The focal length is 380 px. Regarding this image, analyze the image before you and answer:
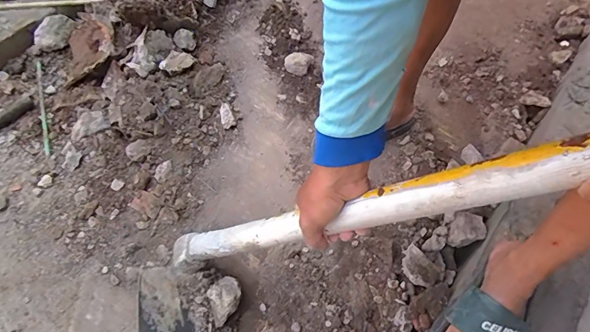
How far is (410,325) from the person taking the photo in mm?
678

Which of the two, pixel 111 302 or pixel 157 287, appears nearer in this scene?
pixel 157 287

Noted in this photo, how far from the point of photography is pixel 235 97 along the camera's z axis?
0.956 m

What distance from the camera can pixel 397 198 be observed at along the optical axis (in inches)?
15.65

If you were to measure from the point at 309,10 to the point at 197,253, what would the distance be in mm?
820

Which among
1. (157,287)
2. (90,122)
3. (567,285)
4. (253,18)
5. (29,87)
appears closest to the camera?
(157,287)

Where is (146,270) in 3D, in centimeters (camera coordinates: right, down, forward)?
(-24.2, 17.0, 61.9)

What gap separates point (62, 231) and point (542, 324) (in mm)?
897

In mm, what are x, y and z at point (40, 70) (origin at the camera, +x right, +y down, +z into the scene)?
(-646, -243, 961)

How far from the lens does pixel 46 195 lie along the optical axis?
2.595 ft

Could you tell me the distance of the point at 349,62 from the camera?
343mm

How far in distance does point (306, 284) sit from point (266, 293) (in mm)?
75

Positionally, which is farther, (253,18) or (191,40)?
(253,18)

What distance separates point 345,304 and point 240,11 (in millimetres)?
868

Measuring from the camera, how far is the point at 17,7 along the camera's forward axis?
97.0 cm

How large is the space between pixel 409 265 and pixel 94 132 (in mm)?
722

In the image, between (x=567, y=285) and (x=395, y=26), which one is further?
(x=567, y=285)

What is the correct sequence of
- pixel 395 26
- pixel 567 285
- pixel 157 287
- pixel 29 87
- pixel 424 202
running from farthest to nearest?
1. pixel 29 87
2. pixel 567 285
3. pixel 157 287
4. pixel 424 202
5. pixel 395 26

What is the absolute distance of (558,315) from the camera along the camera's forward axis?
2.167 ft

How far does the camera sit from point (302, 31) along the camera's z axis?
42.00 inches

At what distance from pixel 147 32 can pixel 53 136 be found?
0.330 metres

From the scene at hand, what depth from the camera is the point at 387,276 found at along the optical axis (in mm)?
719

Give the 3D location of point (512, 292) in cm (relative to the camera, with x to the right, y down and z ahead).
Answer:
(33.0, 19.3, 57.9)
